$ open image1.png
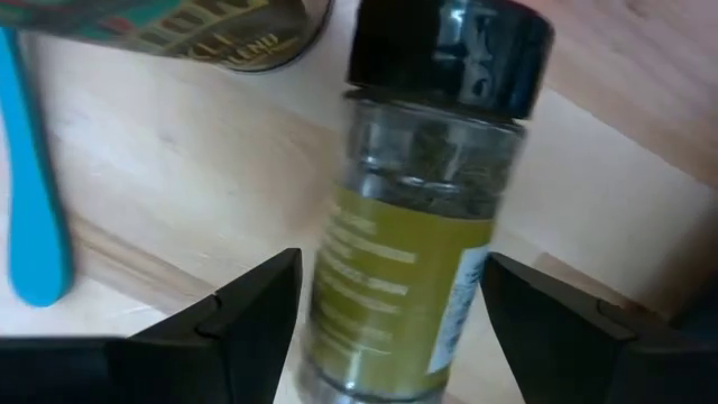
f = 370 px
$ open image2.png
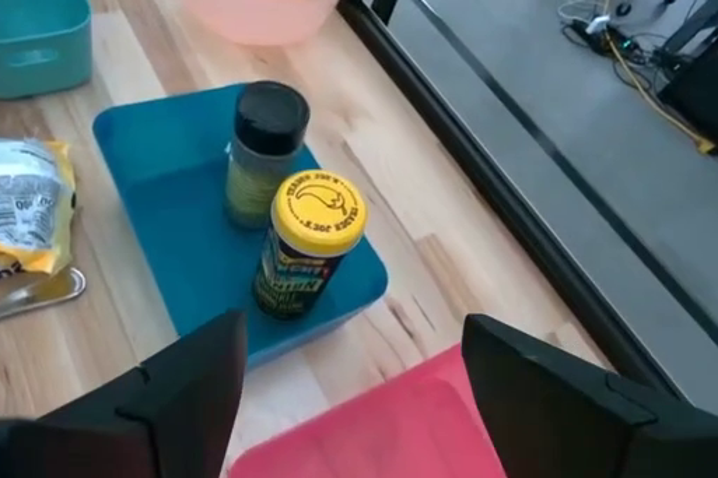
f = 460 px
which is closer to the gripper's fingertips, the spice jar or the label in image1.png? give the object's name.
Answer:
The label.
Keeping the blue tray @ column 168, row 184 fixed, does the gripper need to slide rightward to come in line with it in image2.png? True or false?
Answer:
False.
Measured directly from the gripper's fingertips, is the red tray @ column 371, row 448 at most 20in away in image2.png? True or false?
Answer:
True.
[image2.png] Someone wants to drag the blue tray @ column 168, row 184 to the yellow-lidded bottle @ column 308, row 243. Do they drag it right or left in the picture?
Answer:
Right.
